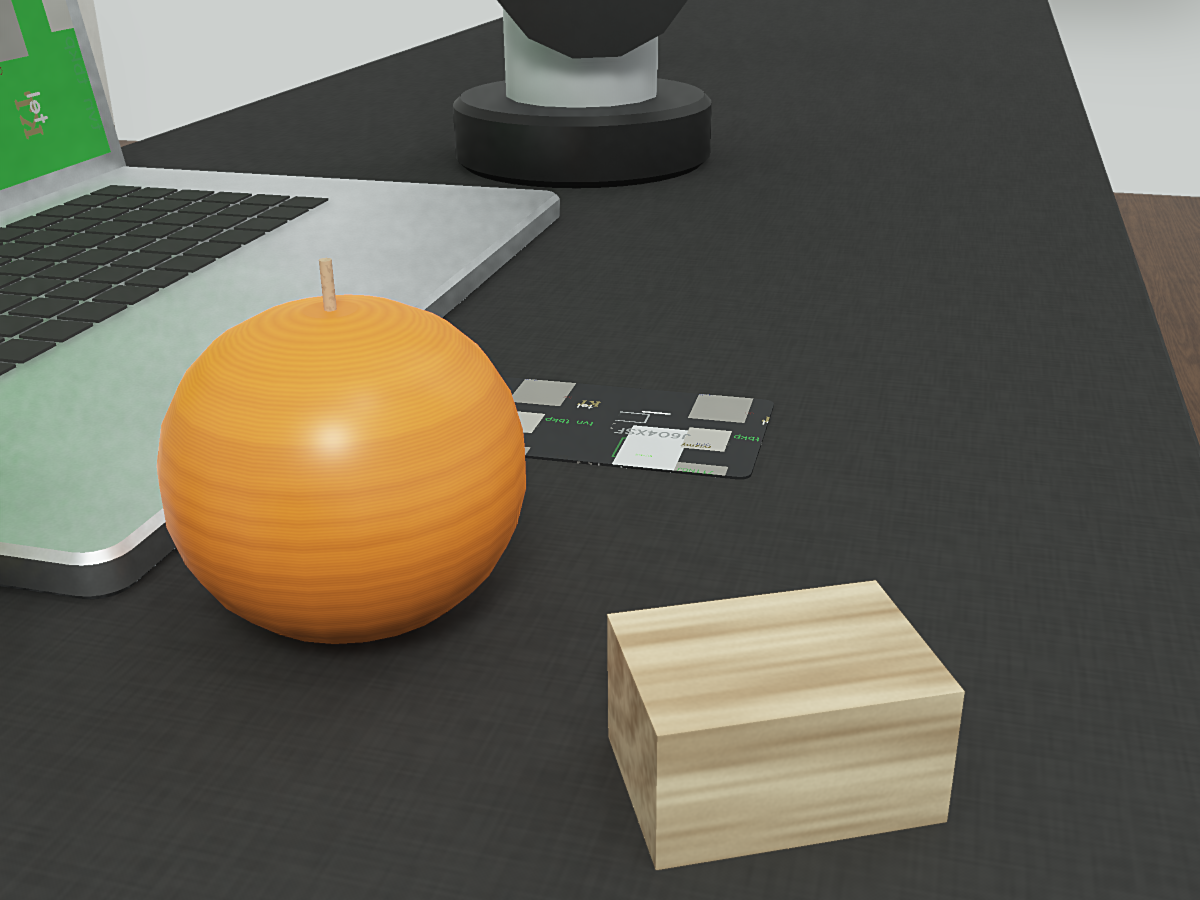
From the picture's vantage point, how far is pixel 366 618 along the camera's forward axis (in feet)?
0.80

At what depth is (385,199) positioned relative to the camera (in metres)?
0.57

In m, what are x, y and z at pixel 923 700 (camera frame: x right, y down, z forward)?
(0.052, 0.040, 0.205)

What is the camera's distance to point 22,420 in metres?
0.35

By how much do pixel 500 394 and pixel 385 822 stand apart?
0.09m

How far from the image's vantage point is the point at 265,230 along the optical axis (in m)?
0.52

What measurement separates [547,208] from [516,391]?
18.7 cm

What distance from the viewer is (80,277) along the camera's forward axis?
465 mm

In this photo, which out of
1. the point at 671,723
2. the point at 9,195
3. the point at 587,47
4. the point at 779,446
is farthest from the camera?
the point at 587,47

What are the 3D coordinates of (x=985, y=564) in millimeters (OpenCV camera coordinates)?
(90, 27, 296)

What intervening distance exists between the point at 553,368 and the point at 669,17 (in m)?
0.27

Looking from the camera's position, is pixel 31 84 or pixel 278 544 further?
pixel 31 84

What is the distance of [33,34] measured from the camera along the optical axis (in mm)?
575

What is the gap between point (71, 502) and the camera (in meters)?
0.30

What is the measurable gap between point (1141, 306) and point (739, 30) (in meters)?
0.80

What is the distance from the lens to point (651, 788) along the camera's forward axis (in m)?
0.20

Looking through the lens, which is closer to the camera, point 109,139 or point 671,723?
point 671,723
